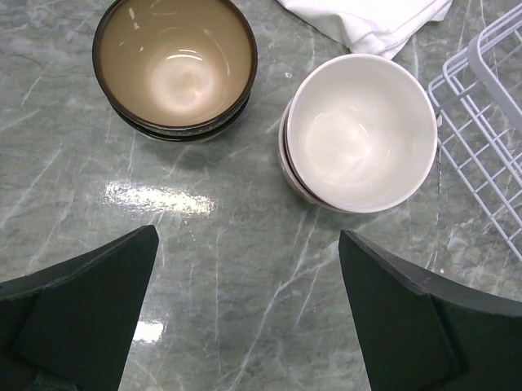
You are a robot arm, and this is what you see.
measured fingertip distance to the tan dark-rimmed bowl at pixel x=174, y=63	18.7 centimeters
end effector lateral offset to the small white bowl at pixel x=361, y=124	9.4 centimeters right
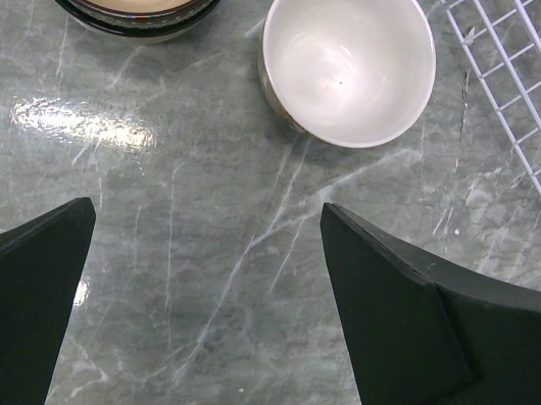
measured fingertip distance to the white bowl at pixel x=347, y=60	19.2 centimeters
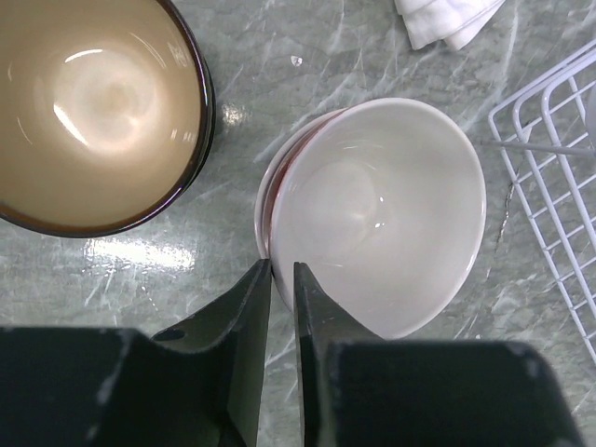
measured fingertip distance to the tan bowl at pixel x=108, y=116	12.5 centimeters
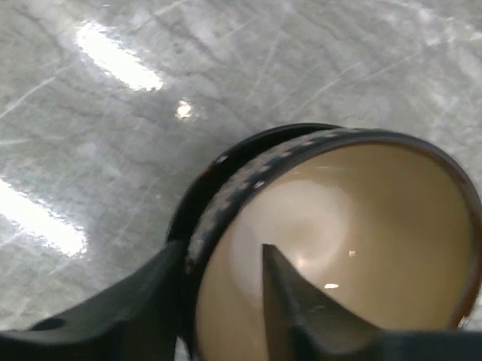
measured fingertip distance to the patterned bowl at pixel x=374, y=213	7.0 centimeters
